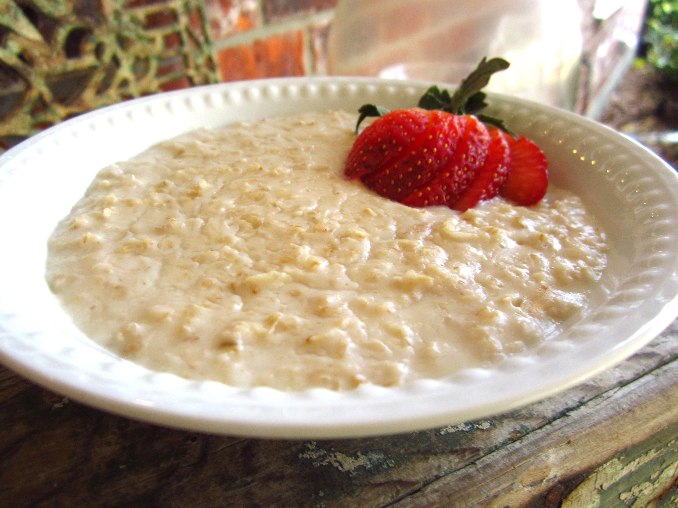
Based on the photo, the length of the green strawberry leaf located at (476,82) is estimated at 21mm.
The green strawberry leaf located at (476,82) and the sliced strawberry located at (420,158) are 36mm apart.
